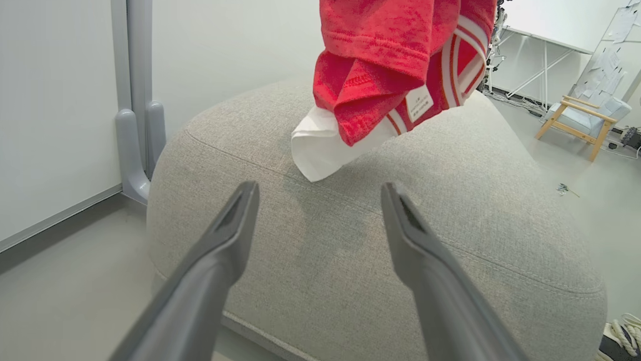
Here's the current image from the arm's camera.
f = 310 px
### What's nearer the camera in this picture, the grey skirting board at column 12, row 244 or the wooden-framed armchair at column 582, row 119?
grey skirting board

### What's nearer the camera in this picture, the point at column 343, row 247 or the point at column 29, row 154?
point at column 343, row 247

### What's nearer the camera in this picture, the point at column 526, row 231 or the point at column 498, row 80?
point at column 526, row 231

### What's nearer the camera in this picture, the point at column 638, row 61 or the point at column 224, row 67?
point at column 224, row 67

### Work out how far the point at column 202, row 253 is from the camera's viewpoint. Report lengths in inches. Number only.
3.0

